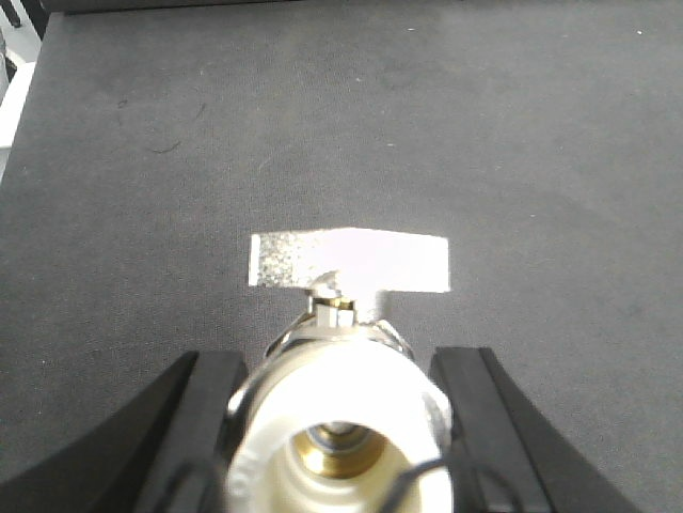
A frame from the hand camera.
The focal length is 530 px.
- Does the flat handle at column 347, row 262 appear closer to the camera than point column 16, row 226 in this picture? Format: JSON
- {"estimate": true}
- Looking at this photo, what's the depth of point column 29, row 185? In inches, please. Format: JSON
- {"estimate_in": 23.6}
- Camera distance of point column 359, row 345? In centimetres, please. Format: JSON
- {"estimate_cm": 10.3}
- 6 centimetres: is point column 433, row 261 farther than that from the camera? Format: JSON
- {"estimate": true}
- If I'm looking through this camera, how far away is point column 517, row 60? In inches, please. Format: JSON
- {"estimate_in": 27.8}
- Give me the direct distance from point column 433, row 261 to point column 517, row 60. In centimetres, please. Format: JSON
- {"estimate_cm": 66.9}
